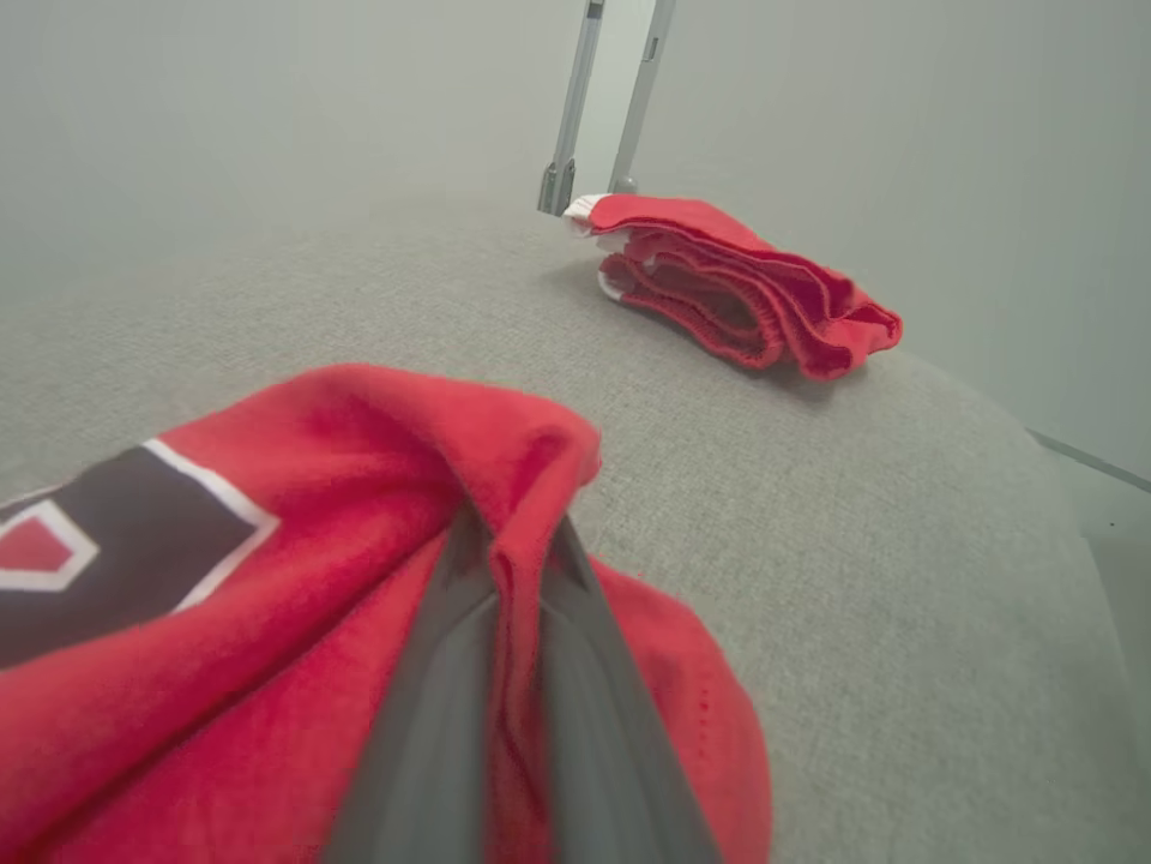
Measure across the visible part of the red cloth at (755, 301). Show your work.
Actual size ≈ 16.2 cm
Edge pixels: (572, 206), (865, 359)
Size in the image = √((865 − 572)² + (359 − 206)²) = 331 px
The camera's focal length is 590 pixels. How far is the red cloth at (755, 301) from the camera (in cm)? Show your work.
Depth = focal length × actual size / size in the image = 590 × 16.2 / 331 = 28.9 cm
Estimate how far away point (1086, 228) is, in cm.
73.4
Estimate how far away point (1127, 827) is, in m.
0.157
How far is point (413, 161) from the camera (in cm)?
80.0
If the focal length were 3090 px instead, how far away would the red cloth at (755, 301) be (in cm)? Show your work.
Depth = focal length × actual size / size in the image = 3090 × 16.2 / 331 = 151.2 cm
